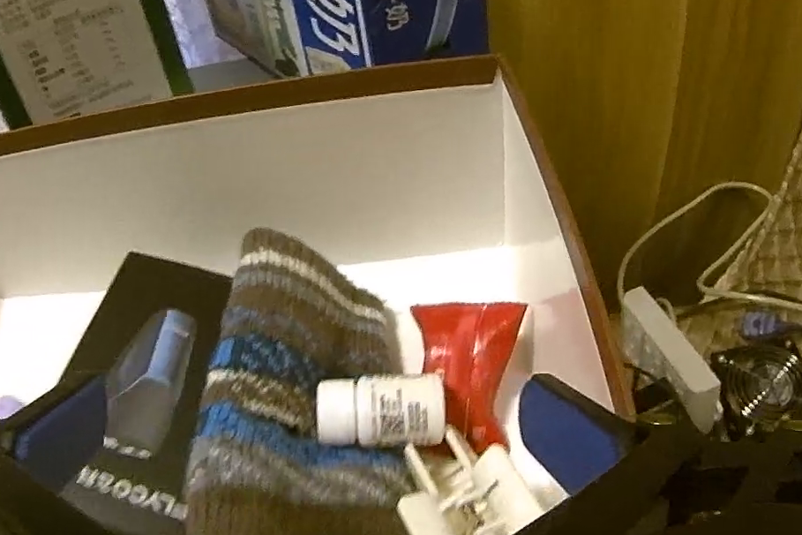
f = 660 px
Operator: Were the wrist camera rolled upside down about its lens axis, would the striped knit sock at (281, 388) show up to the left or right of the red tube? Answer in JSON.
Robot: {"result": "right"}
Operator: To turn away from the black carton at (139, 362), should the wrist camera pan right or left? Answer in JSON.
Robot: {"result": "right"}
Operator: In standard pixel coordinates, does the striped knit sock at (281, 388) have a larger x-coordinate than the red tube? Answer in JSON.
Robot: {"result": "no"}
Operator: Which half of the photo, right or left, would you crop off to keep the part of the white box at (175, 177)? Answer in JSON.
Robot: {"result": "right"}
